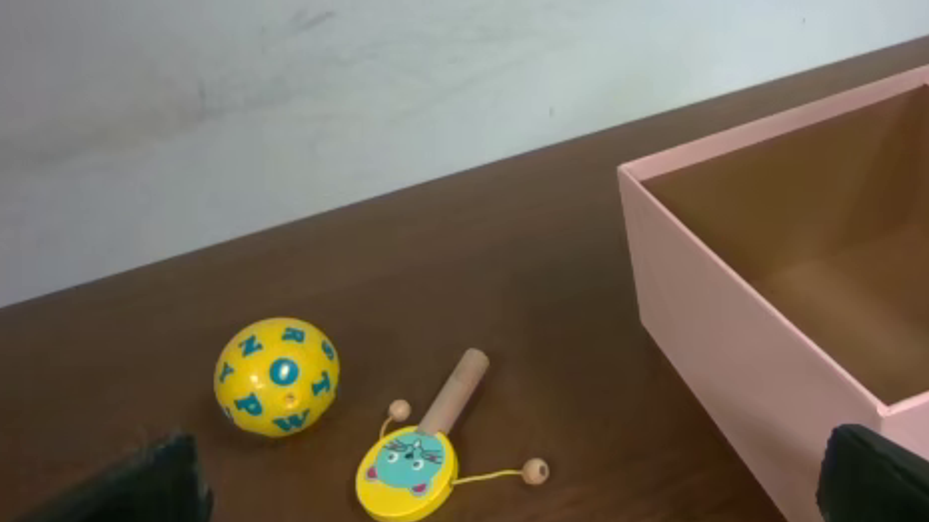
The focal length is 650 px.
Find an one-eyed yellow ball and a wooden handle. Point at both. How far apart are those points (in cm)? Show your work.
One-eyed yellow ball: pixel (280, 361), depth ≈ 33.1 cm
Wooden handle: pixel (462, 383), depth ≈ 35.0 cm
Difference across the image ≈ 9.3 cm
Depth difference = 35.0 - 33.1 = 1.9 cm
Total distance = √(difference across the image² + depth difference²) = √(9.3² + 1.9²) = 9.5 cm
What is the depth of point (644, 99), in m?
0.633
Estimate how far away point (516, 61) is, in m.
0.592
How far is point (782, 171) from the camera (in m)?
0.352
